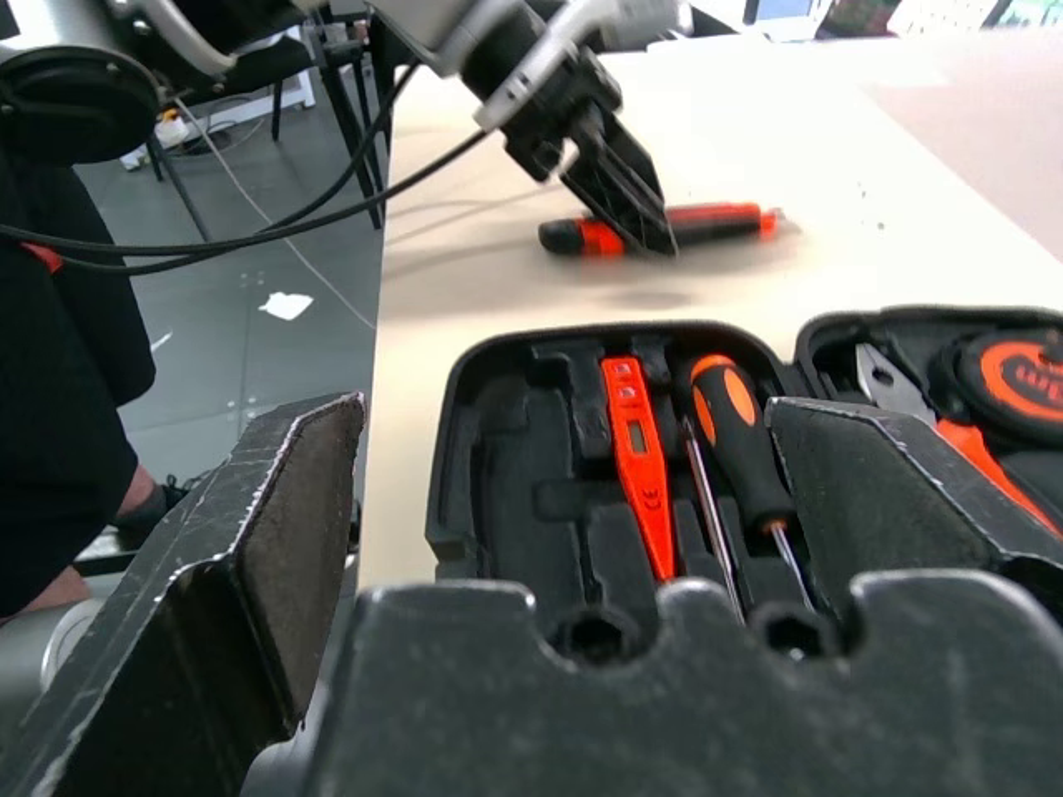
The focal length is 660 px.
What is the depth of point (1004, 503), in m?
0.06
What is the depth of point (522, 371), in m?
0.29
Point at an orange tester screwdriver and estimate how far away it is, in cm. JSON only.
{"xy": [636, 465], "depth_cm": 24.7}
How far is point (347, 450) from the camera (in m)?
0.10
